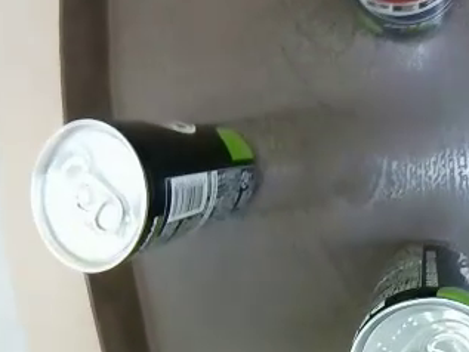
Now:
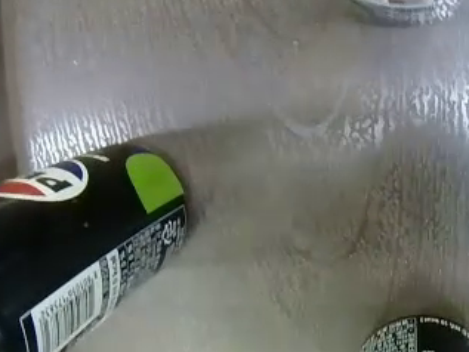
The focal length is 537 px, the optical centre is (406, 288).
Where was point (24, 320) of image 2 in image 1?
[167, 181]
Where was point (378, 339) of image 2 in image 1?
[396, 258]
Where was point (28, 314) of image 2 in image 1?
[169, 180]
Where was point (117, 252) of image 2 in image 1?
[216, 173]
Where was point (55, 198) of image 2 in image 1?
[180, 131]
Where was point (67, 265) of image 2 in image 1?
[191, 165]
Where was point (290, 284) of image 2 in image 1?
[330, 227]
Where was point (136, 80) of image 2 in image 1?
[217, 81]
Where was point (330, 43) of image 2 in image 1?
[356, 53]
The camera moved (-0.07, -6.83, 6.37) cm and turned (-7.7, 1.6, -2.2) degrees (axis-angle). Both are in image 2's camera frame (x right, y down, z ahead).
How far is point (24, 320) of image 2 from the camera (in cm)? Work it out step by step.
Same point in image 1: (167, 181)
Lens distortion: too large to triangulate
Estimated depth ≈ 9.6 cm
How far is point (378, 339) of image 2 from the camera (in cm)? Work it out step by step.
Same point in image 1: (396, 258)
Lens distortion: small
With the camera's turn undone = (396, 258) rotated by (7.7, -1.6, 2.2) degrees = (383, 184)
Disparity in y = 184 − 339 = -155 px
Pixels from centre = 184 − 288 = -104 px
Depth = (focal length × move down − pixels from centre × move ahead) ÷ disparity = (537 × (-6.83) − (-104) × 6.37) ÷ (-155) = (-3667.71 − (-662.48)) ÷ (-155) = -3005.23 ÷ (-155) = 19.4 cm
